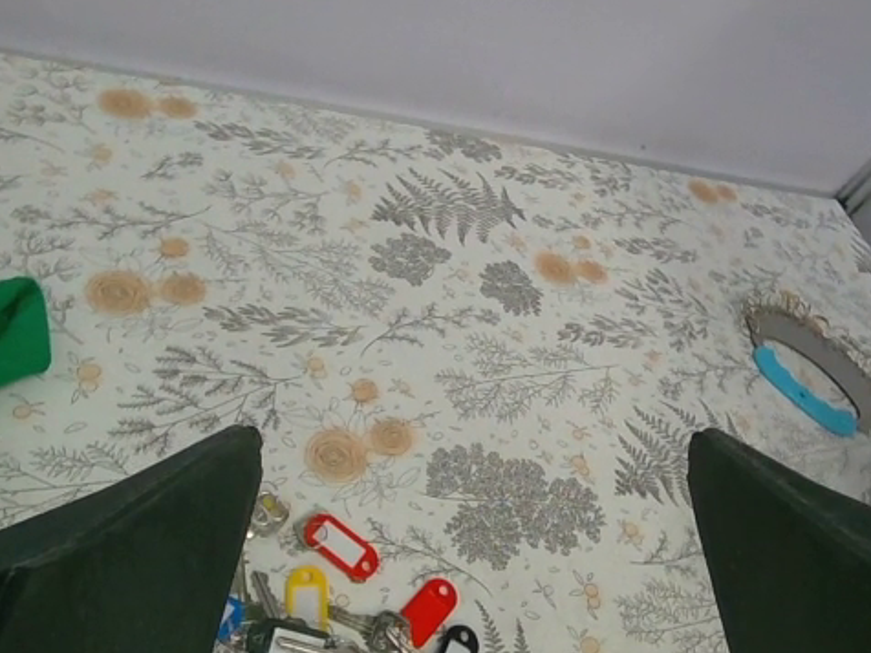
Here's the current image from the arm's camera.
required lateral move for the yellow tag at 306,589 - Left.
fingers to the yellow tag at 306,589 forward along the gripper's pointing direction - 7 centimetres.
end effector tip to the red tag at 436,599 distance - 30 centimetres.
